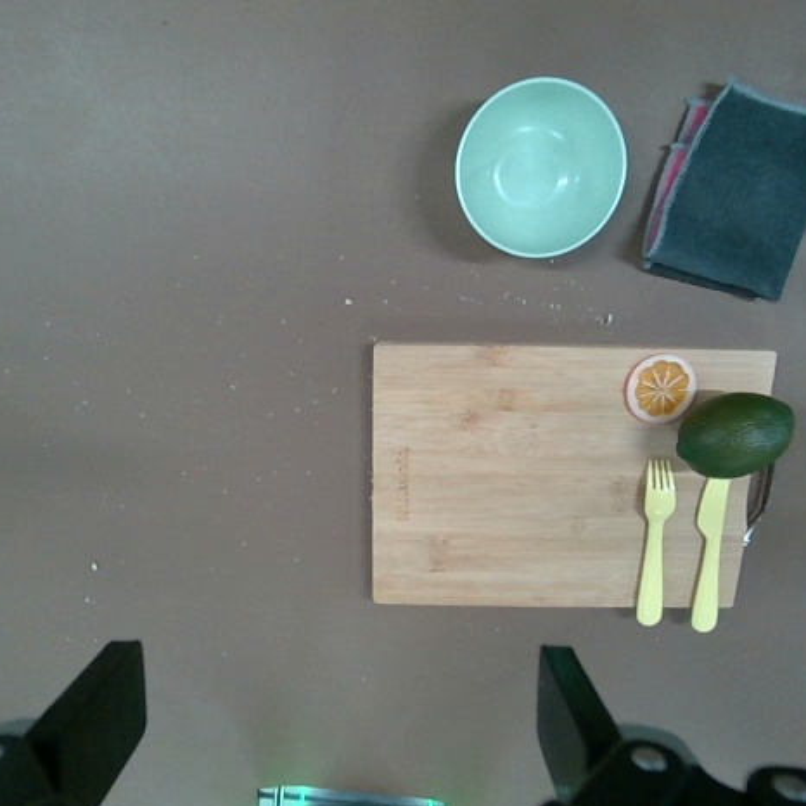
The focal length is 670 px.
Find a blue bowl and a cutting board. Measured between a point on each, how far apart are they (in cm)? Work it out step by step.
Blue bowl: pixel (543, 147), depth ≈ 49.7 cm
Cutting board: pixel (512, 450), depth ≈ 56.5 cm
Difference in the image plane ≈ 22.9 cm
Depth difference = 56.5 − 49.7 = 6.8 cm
Distance = √(difference in the image plane² + depth difference²) = √(22.9² + 6.8²) = 23.9 cm
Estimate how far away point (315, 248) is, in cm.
53.7
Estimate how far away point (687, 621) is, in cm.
62.2
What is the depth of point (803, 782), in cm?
9.5
